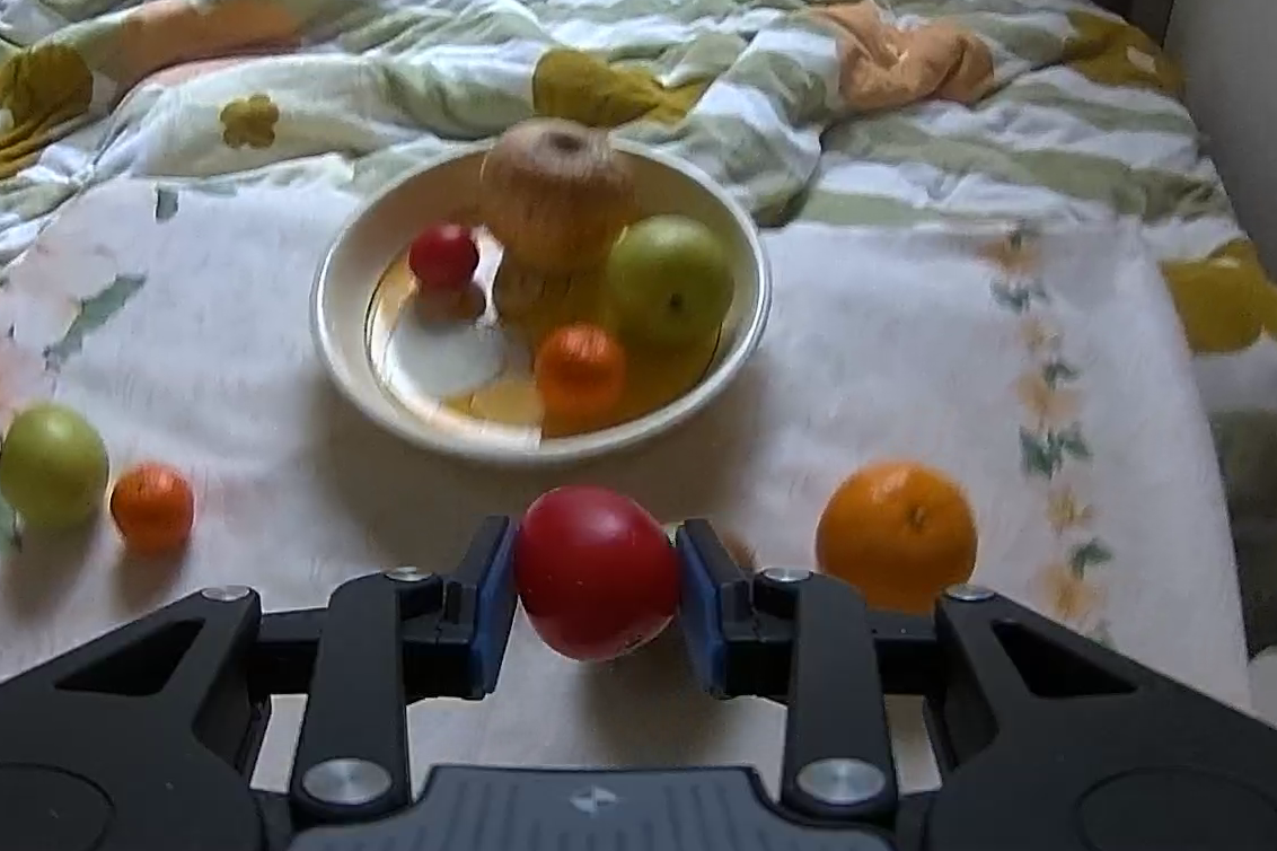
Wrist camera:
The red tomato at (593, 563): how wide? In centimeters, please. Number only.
2.5

